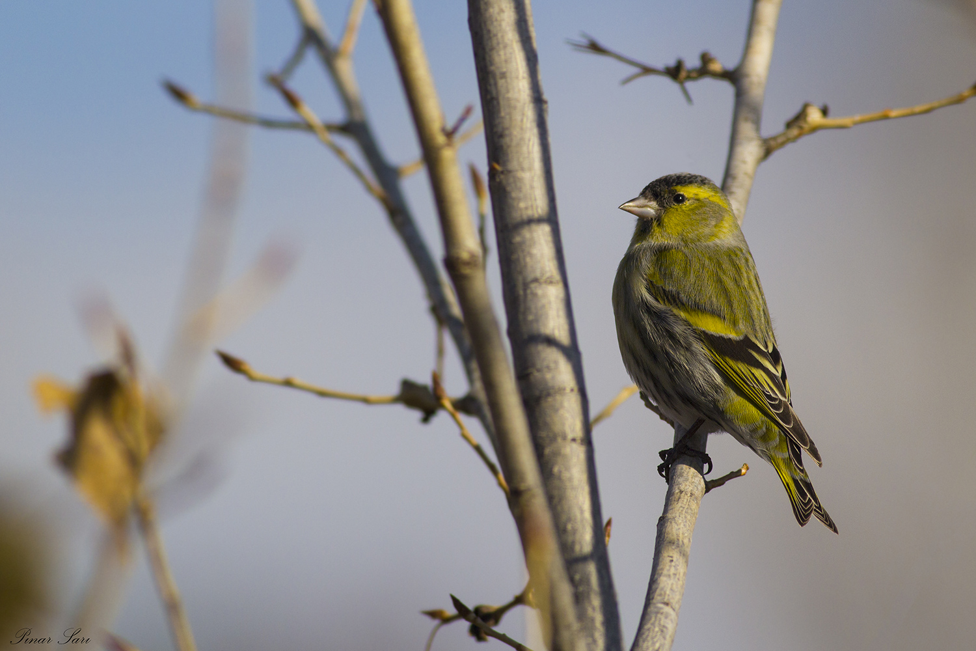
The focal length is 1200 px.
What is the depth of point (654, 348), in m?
0.40
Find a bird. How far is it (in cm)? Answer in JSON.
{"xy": [706, 331], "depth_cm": 39.6}
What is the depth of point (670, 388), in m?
0.39
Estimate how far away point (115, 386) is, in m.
0.20
